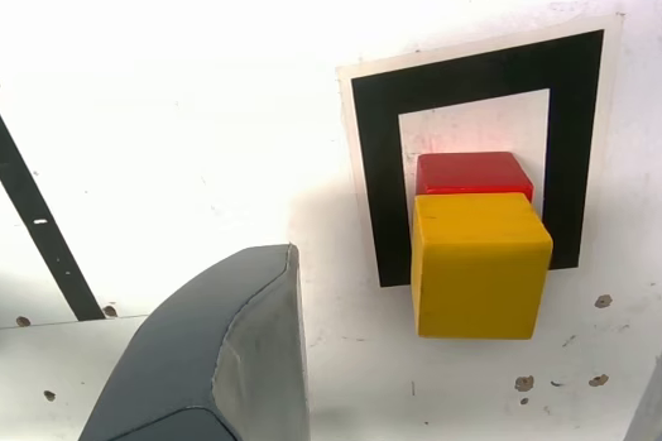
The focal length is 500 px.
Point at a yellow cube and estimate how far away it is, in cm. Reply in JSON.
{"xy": [481, 244], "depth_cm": 15.8}
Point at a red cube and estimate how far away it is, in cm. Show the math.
Position in the image: (490, 171)
Opposite edges: (417, 170), (527, 177)
Size in the image = sqrt((527 - 417)^2 + (177 - 170)^2) = 110 px
True size: about 4.3 cm
Depth = focal length * true size / size in the image = 500 * 4.3 / 110 = 19.5 cm
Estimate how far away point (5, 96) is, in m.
0.235
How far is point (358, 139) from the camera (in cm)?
22.4
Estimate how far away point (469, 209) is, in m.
0.177
